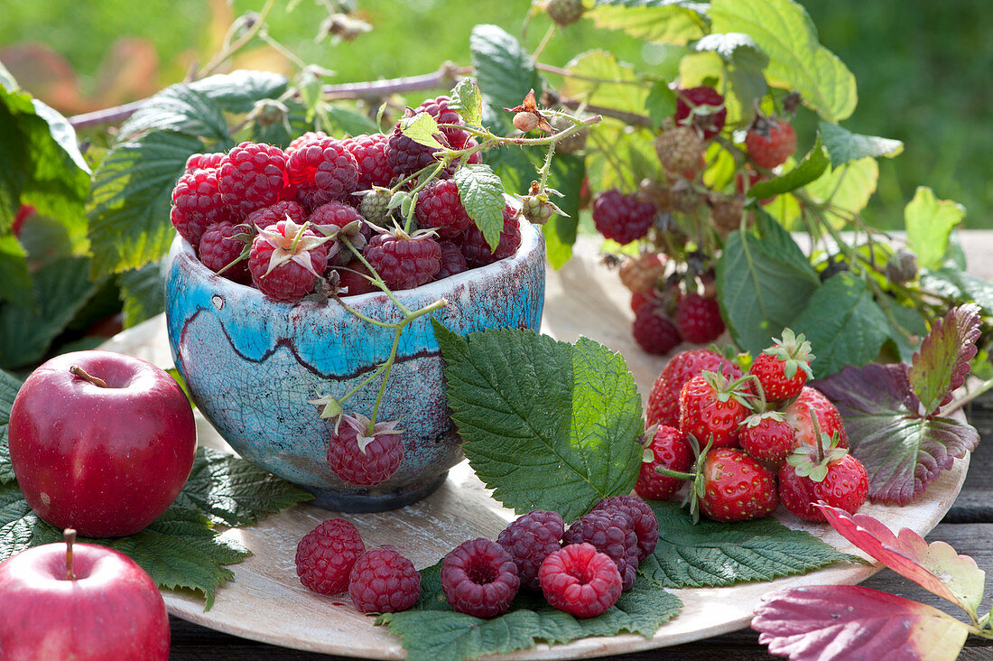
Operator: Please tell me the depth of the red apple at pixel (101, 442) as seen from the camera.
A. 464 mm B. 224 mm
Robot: A. 464 mm
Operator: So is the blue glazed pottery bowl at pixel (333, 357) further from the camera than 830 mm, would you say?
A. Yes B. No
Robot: B. No
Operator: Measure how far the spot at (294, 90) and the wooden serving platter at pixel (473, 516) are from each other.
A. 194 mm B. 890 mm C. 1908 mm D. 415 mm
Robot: A. 194 mm
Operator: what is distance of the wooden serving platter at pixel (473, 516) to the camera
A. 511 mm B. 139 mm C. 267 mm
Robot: A. 511 mm
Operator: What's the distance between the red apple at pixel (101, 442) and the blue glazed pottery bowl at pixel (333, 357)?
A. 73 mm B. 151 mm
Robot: A. 73 mm
